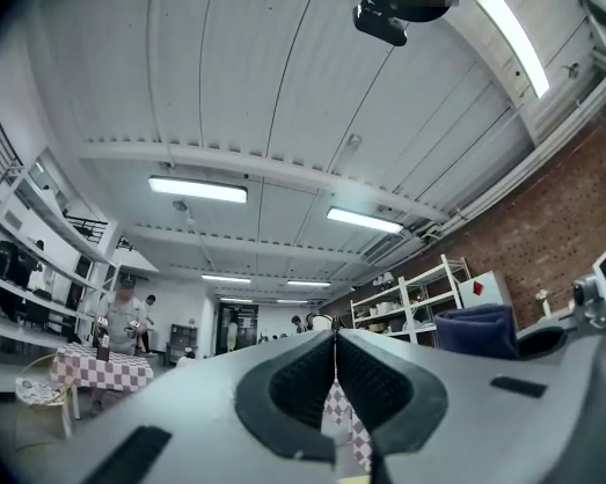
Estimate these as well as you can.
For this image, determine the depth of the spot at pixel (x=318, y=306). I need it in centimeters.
Close to 635.0 centimeters.

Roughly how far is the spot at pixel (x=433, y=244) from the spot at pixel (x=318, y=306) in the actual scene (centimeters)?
Somewhere around 470.3 centimeters.

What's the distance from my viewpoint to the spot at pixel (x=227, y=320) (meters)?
Approximately 5.219 meters.

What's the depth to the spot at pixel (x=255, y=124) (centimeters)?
It's 155.3 centimeters away.

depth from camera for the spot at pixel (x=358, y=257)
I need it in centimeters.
The depth is 401.0 centimeters.

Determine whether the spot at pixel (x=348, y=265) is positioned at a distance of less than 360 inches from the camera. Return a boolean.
true

